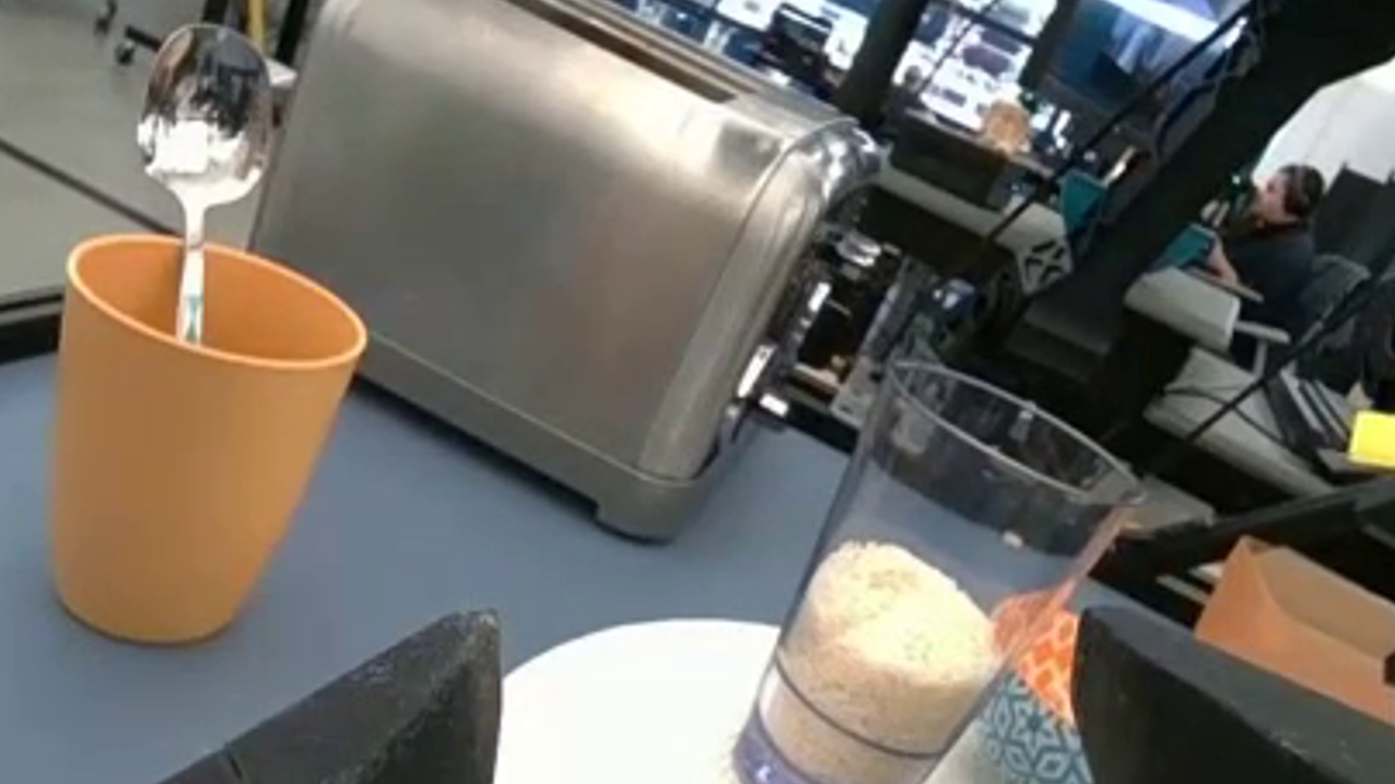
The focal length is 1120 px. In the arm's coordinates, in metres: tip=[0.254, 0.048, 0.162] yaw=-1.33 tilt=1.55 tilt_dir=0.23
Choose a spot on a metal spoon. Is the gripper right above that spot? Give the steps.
Metal spoon: pixel (205, 139)
Going straight down, the gripper lands: below the image
Offset right in the image ≈ -0.154 m
Offset up in the image ≈ 0.251 m
Image right, in the arm's axes = (cos(yaw), sin(yaw)) = (cos(-1.33), sin(-1.33)) = (0.238, -0.971)
Image up, in the arm's axes = (-sin(yaw), cos(yaw)) = (0.971, 0.238)
Move = offset right * image right + offset up * image up = -0.154 * (0.238, -0.971) + 0.251 * (0.971, 0.238) = (0.207, 0.209) m
Target = tip + move = (0.254, 0.048) + (0.207, 0.209) = (0.461, 0.257) m
Length of the move = sqrt(0.207^2 + 0.209^2) = 0.294 m
Lined up (within 0.02 m)? 0.294 >= 0.02, so no
